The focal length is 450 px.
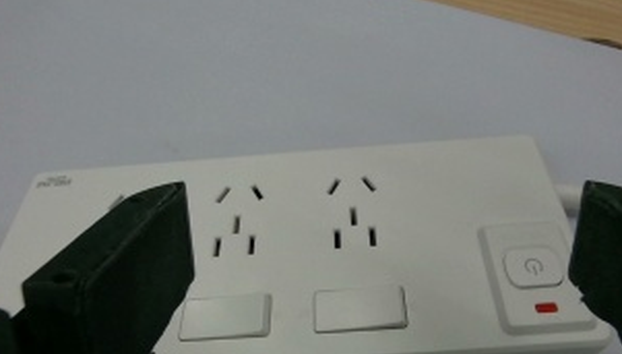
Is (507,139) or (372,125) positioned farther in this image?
(372,125)

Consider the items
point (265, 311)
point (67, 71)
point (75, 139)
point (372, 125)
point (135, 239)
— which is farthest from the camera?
point (67, 71)

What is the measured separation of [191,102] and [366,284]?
0.507 feet

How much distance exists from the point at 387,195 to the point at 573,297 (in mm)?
70

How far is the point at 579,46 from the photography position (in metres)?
0.241

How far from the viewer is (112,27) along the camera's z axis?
0.310m

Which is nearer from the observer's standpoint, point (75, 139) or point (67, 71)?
point (75, 139)

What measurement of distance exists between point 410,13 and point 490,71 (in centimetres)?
7.1

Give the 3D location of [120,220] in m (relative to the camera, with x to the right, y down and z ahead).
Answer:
(-0.032, 0.007, 0.078)

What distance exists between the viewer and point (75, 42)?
0.304 meters

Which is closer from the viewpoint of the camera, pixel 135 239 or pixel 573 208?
pixel 135 239

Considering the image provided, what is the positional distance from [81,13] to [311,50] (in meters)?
0.177

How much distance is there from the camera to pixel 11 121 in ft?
0.863

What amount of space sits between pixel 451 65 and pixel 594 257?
0.590ft

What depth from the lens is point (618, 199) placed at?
7.9cm

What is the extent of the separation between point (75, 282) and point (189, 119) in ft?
0.628

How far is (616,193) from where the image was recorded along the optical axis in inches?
3.19

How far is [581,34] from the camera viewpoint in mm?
279

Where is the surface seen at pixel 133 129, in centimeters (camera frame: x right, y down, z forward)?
(-9.4, -2.5, 24.5)

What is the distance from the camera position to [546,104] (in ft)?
0.717

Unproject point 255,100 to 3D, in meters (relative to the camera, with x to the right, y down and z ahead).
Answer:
(-0.030, -0.042, 0.248)

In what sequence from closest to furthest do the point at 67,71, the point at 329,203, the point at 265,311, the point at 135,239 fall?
the point at 135,239
the point at 265,311
the point at 329,203
the point at 67,71

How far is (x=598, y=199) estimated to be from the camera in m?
0.083
